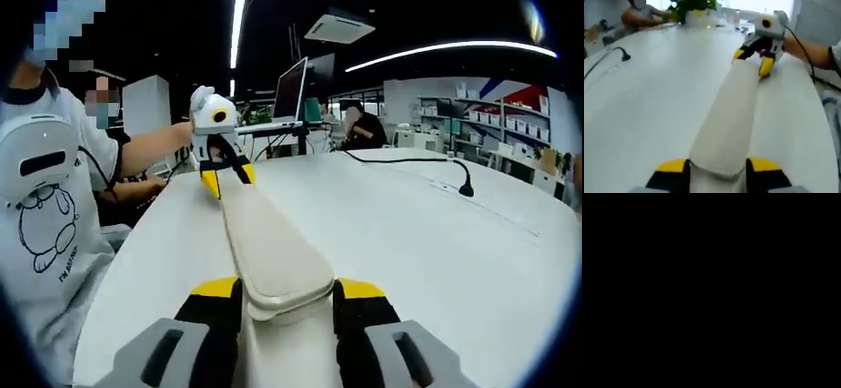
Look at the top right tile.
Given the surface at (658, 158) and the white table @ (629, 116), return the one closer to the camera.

the surface at (658, 158)

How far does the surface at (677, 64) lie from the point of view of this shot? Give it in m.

about 0.323 metres

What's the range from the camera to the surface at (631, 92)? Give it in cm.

about 22.9 centimetres

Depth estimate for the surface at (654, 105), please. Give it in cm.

about 20.2 centimetres

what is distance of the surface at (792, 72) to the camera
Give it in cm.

about 32.6 centimetres

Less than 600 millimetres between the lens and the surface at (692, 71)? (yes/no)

yes

